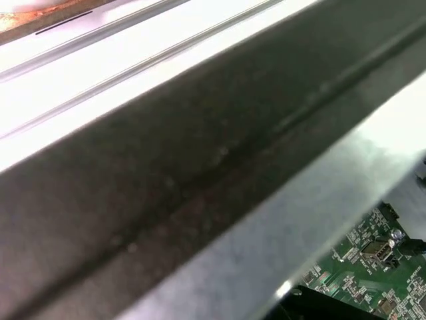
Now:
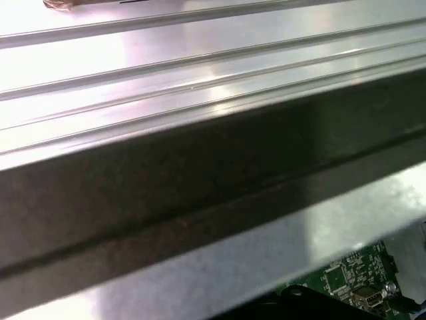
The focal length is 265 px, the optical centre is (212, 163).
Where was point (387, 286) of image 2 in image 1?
[392, 234]
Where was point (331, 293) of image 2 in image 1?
[341, 259]
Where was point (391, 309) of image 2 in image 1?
[403, 255]
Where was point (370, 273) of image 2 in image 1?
[373, 227]
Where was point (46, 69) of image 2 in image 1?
out of view
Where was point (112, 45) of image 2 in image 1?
[42, 81]
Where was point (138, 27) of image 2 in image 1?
[63, 54]
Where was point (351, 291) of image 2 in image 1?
[359, 251]
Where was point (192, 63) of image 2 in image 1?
[131, 75]
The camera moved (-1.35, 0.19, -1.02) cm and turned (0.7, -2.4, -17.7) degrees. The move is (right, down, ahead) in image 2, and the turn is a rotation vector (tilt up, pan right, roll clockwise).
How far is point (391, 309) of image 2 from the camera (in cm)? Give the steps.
Same point in image 1: (403, 255)
Lens distortion: small
Corrected for the turn = (403, 255) rotated by (-0.7, 2.4, 17.7) degrees = (382, 319)
Shift in y = 319 - 309 = 10 px
Pixels from centre = 319 - 163 = 156 px
Depth = (focal length × move down - pixels from centre × move ahead) / shift = (265 × 0.19 - 156 × (-1.02)) / 10 = (50.35 - (-159.12)) / 10 = 209.47 / 10 = 20.9 cm
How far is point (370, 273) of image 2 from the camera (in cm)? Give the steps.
Same point in image 1: (373, 227)
Lens distortion: small
Corrected for the turn = (373, 227) rotated by (-0.7, 2.4, 17.7) degrees = (360, 281)
Shift in x = 360 - 370 = -10 px
Pixels from centre = 360 - 212 = 148 px
Depth = (focal length × move right - pixels from centre × move ahead) / shift = (265 × (-1.35) - 148 × (-1.02)) / (-10) = (-357.75 - (-150.96)) / (-10) = -206.79 / (-10) = 20.7 cm
